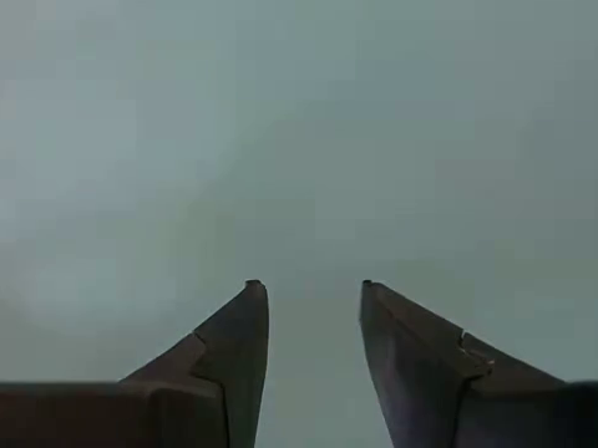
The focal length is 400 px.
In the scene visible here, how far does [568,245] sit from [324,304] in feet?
0.46

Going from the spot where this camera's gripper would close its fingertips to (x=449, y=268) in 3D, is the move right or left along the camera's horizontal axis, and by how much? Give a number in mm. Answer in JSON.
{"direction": "right", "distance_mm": 80}

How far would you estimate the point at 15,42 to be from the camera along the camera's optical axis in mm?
237

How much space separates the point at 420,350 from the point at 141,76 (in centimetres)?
22.9

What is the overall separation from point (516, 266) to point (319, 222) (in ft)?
0.37

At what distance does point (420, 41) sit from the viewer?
0.770 ft

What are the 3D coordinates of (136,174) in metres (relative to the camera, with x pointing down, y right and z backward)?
(-0.029, -0.097, -0.234)

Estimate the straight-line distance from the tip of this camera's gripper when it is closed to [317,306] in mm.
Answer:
125

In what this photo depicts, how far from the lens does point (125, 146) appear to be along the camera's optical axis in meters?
0.23

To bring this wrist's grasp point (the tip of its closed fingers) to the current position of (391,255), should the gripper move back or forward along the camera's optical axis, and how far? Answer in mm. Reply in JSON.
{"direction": "forward", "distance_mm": 122}

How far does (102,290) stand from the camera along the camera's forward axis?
233mm

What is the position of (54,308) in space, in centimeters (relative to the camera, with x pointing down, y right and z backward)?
(5.1, -14.7, -23.3)

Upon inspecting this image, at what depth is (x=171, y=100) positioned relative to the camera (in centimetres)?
23.5

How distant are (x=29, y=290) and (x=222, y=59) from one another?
0.593ft

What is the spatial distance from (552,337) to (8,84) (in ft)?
1.16

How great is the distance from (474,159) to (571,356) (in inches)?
4.82

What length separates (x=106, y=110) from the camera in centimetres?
23.6

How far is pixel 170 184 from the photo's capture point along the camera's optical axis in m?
0.23

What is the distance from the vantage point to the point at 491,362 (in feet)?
0.21

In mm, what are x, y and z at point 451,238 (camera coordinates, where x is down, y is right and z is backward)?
(8, 86, -232)

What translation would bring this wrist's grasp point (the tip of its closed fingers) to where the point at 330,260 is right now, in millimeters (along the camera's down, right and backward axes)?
(1, 13, -122)

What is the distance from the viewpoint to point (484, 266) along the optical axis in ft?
0.76
